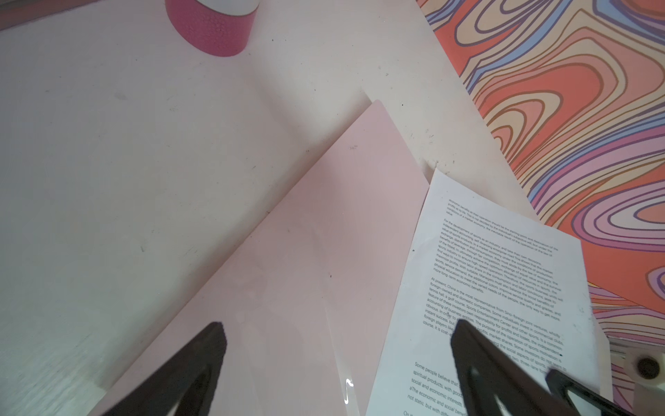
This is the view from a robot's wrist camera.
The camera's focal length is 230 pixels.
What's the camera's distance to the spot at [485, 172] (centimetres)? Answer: 42.3 centimetres.
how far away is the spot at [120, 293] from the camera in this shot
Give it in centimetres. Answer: 13.7 centimetres.
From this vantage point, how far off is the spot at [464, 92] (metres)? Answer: 0.436 metres.
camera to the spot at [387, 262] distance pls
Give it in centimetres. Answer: 25.5 centimetres.
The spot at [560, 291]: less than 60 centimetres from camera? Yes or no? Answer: Yes.
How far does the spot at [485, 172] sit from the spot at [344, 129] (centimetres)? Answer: 31.2 centimetres.
